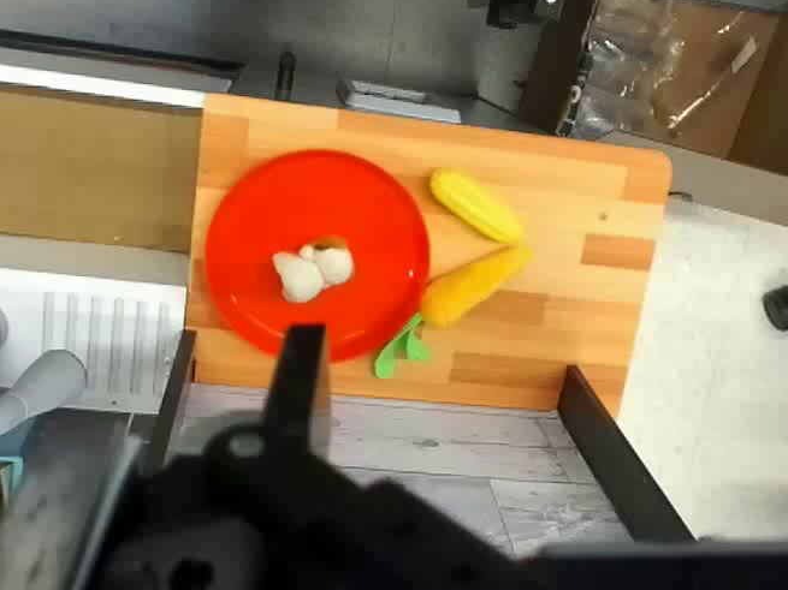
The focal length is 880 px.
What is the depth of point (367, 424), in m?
0.736
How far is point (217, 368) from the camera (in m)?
0.753
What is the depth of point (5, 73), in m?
0.754
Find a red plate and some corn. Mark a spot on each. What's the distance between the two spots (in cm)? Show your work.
Red plate: at (318, 195), depth ≈ 72.2 cm
Corn: at (478, 207), depth ≈ 71.0 cm
Offset across the image ≈ 13.1 cm
Depth offset = 72.2 - 71.0 = 1.2 cm
Distance = √(offset across the image² + depth offset²) = √(13.1² + 1.2²) = 13.2 cm
